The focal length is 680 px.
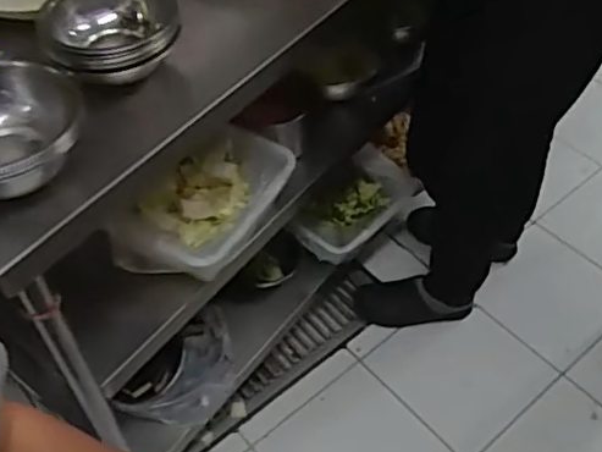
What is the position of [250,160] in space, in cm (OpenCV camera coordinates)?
(-8.4, -10.9, 113.8)

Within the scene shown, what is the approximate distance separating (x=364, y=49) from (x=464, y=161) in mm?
373

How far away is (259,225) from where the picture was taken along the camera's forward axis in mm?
1137

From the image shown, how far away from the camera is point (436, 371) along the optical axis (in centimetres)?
154.9

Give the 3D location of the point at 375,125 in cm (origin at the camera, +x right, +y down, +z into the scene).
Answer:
(15.8, -21.4, 145.3)

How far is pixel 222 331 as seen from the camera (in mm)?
1344

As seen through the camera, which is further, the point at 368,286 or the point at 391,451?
the point at 368,286

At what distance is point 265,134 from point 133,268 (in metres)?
0.33

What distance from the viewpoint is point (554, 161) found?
6.722 feet

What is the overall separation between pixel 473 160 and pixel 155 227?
0.88m

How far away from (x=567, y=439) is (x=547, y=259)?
475 millimetres

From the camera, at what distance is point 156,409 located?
1.28m

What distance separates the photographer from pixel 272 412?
1.50 metres

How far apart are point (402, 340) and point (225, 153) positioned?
700mm

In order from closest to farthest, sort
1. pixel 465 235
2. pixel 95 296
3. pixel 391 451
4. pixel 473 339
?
pixel 95 296 < pixel 391 451 < pixel 473 339 < pixel 465 235

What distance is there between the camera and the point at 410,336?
1.60 metres

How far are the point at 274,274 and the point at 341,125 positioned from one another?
34.9 centimetres

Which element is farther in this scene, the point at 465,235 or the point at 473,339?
the point at 465,235

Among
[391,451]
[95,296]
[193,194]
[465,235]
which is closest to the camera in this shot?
[95,296]

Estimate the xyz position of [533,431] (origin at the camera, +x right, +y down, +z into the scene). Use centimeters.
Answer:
(47.6, 42.3, 144.2)

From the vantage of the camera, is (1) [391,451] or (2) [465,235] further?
(2) [465,235]

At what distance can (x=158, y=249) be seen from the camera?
1.01 metres

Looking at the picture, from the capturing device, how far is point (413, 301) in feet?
5.34
